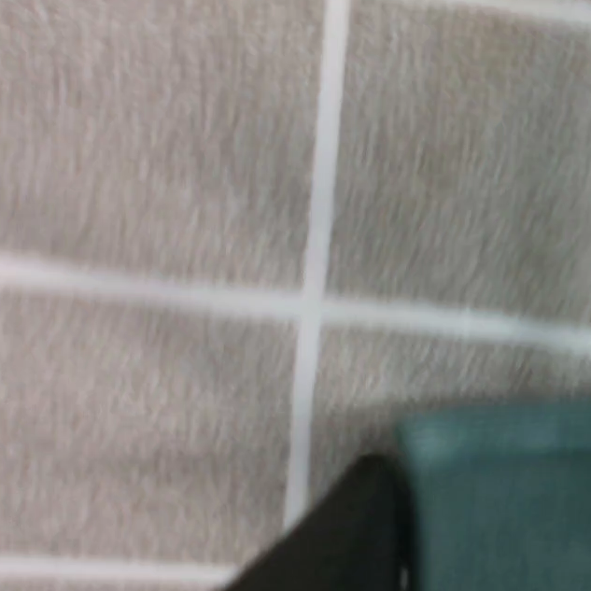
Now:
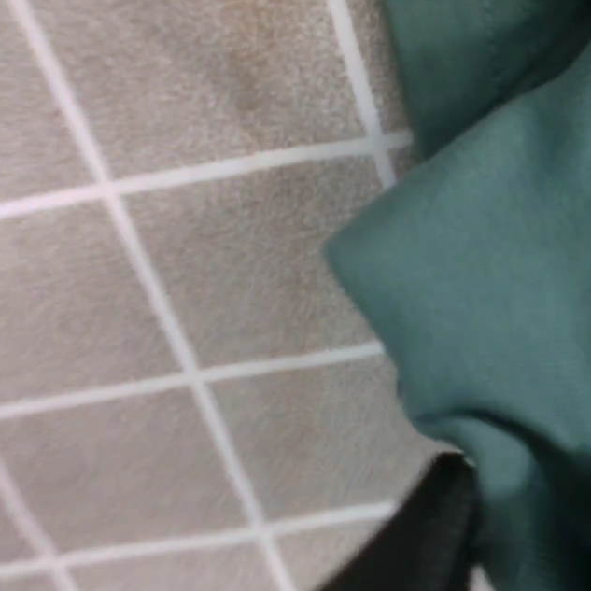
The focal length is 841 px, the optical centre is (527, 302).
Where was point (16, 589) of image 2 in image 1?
out of view
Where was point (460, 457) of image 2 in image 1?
on the gripper
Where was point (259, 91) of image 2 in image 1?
out of view
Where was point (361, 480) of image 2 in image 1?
[489, 267]
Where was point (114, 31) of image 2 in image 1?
out of view
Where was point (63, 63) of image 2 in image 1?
out of view
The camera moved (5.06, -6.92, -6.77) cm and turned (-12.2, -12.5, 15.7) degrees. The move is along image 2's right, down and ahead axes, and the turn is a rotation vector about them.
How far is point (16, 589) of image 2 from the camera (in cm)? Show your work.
Same point in image 1: out of view, so can't triangulate
Estimated depth ≈ 19.0 cm
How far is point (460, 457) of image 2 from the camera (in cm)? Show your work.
Same point in image 1: it moves with the camera, so can't triangulate
Estimated depth ≈ 11.2 cm
